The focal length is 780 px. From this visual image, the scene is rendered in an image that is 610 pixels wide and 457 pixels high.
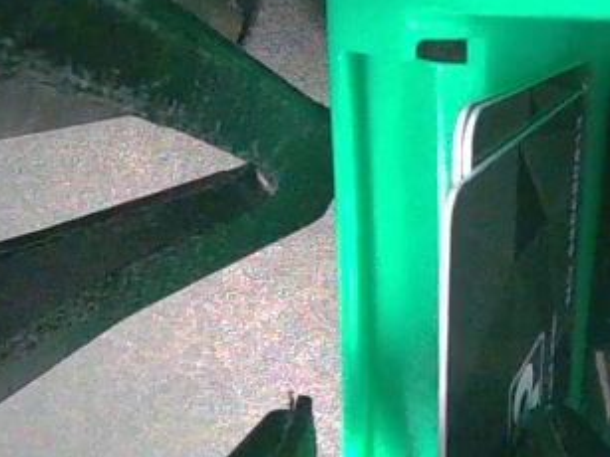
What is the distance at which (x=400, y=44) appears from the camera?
7.7cm

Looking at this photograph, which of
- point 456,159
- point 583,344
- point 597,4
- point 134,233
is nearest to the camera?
point 597,4

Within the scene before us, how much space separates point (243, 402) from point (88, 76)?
0.097 metres

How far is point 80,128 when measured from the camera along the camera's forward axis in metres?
0.149

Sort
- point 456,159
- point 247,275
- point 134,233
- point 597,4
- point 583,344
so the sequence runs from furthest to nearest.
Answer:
point 247,275, point 583,344, point 134,233, point 456,159, point 597,4

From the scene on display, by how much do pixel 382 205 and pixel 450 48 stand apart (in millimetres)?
24

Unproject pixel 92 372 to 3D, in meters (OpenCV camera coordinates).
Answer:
(-0.042, 0.029, 0.165)

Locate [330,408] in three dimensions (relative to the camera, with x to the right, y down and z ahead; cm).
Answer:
(0.5, 3.3, 14.7)

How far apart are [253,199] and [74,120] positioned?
40mm

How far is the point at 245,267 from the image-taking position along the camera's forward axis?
0.145 m

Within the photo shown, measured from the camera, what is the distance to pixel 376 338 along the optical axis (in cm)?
9.7

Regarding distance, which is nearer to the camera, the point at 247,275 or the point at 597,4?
the point at 597,4

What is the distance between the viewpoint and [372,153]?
9.0 centimetres

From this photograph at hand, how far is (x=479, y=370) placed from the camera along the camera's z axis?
8.4cm

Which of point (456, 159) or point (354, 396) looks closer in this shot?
point (456, 159)

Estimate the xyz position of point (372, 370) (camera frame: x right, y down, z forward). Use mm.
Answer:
(9, 18, 99)

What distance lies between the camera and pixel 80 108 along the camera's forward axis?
0.124 m

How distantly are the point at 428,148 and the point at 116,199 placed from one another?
85 mm

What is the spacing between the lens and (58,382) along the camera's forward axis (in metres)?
0.169

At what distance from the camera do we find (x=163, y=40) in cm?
7.2

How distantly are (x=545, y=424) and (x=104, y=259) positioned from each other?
0.175 feet

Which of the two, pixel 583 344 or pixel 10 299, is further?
pixel 583 344
